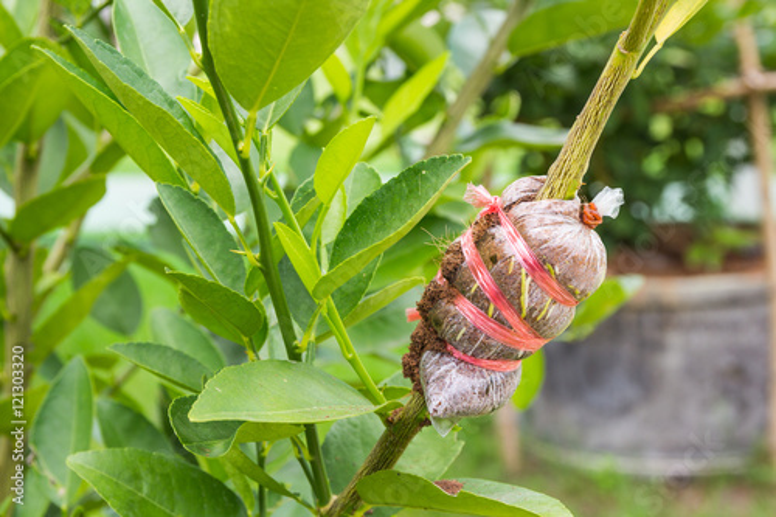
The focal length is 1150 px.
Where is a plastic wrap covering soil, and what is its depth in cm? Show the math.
Location: (503, 295)
Edge pixels: (429, 410), (606, 190)
Apparent size = √((606 - 429)² + (410 - 190)²) = 282 px
Actual size ≈ 11.1 cm
Depth = focal length × actual size / apparent size = 1150 × 11.1 / 282 = 45.3 cm
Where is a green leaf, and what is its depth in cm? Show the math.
Location: (460, 502)
Edge pixels: (357, 486), (570, 513)
Apparent size = √((570 - 357)² + (513 - 486)²) = 215 px
Actual size ≈ 8.4 cm
Depth = focal length × actual size / apparent size = 1150 × 8.4 / 215 = 44.9 cm
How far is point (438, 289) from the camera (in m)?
0.464
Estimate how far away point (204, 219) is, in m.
0.498
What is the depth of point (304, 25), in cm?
41.2
